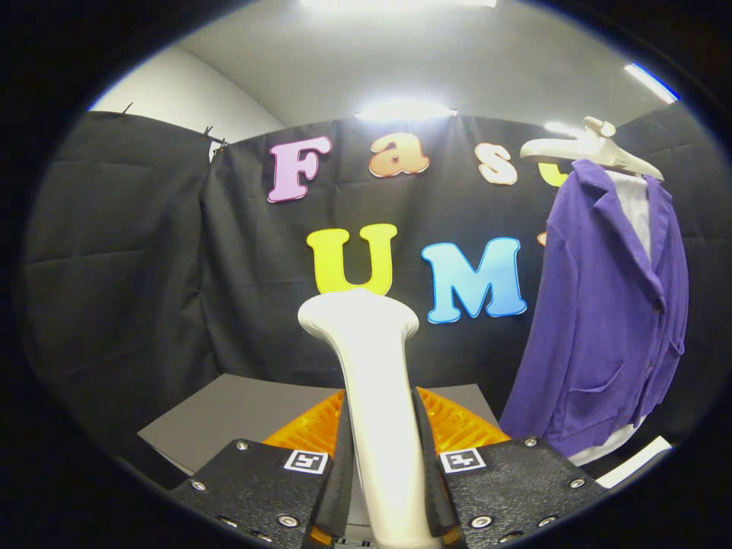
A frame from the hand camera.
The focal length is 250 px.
(1) Estimate how far from the lens the surface at column 378, row 107 is. In millimeters, please. No need to be exact.
Solution: approx. 2113 mm
(2) In the actual world, the surface at column 178, row 318 is how far from the surface at column 463, row 248? In millimeters, please. No need to be exact.
Solution: approx. 1070 mm
(3) Length of the straight line joining the surface at column 268, row 329 and the surface at column 553, row 134? In millimeters, please. No need to be exact.
Solution: approx. 1745 mm
(4) Could you check which is nearer to the camera, the surface at column 178, row 318 or the surface at column 503, row 172?
Solution: the surface at column 178, row 318
(5) Checking: how far is the surface at column 463, row 248 from my camera right now? In millimeters, please. No need to be exact.
Solution: approx. 830 mm
